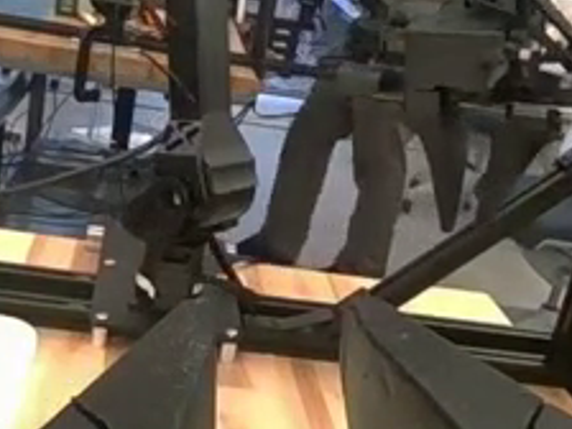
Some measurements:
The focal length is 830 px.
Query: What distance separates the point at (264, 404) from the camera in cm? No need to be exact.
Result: Approx. 64 cm
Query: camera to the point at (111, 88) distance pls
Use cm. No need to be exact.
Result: Approx. 181 cm
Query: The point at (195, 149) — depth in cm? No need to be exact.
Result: Approx. 63 cm
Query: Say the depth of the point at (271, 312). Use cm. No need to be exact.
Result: Approx. 75 cm
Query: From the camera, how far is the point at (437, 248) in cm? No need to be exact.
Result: Approx. 71 cm
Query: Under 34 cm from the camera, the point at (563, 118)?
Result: No
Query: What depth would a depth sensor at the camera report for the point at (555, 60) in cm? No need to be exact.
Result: Approx. 49 cm
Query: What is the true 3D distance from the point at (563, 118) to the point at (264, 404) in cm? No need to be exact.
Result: Approx. 30 cm
